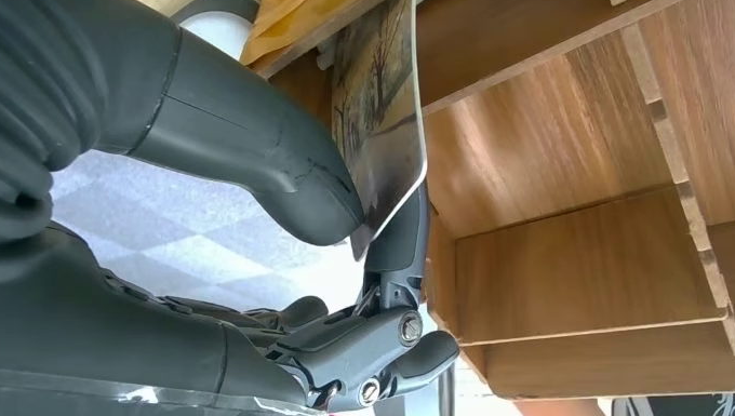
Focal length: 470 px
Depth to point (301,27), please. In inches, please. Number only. 5.5
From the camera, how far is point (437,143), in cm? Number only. 19.9
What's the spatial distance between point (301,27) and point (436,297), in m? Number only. 0.122
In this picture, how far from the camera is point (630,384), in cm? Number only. 17.7
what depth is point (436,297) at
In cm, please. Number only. 20.1
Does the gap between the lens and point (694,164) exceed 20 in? No.
